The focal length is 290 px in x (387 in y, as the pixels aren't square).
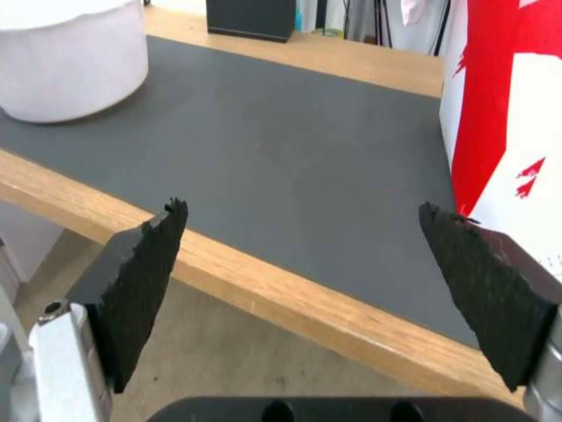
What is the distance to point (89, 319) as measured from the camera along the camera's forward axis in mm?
72

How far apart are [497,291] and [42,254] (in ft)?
5.16

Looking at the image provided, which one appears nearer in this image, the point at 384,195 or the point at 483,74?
the point at 483,74

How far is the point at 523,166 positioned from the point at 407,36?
2.78 metres

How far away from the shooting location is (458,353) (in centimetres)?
19.9

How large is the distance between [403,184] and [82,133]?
1.298 ft

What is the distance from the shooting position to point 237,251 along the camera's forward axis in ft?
0.81

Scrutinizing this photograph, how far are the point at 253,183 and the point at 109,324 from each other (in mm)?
242

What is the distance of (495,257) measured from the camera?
3.44 inches

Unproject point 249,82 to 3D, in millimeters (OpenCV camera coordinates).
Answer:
(-55, -168, 502)

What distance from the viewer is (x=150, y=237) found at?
9.8 cm

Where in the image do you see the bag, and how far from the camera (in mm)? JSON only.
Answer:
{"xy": [509, 87], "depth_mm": 205}

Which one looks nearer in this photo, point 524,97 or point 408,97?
point 524,97

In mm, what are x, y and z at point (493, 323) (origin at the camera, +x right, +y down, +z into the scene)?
(66, 26, 89)

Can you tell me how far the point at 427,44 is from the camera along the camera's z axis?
2.50 meters

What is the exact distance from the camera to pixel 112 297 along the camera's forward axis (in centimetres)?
7.7

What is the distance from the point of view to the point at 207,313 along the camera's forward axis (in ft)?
3.64

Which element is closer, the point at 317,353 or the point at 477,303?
the point at 477,303
